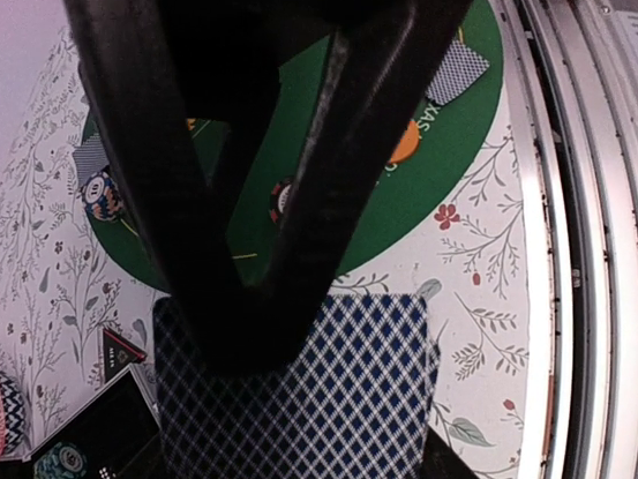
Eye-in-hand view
What's the distance from my viewpoint to the black-red triangle marker @ <120, 345>? No need to be exact.
Answer: 320mm.
distance from camera to point <584, 35>? No need to be exact.
Answer: 268mm.
the deck @ <299, 436> further than 200mm from cam
Answer: Nope.
how far the deck @ <299, 436> from the black-red triangle marker @ <120, 345>
No need to be exact.
Answer: 309mm.
If I drew a straight line from point <613, 131> to point <495, 115>, how long would it be? No need to be exact.
Answer: 100mm.
Estimate how far from the lens point <62, 285> is. No need to be exact.
Answer: 372mm.
Guess how far point <342, 162> is from the lens. No need to be exact.
Answer: 58mm.
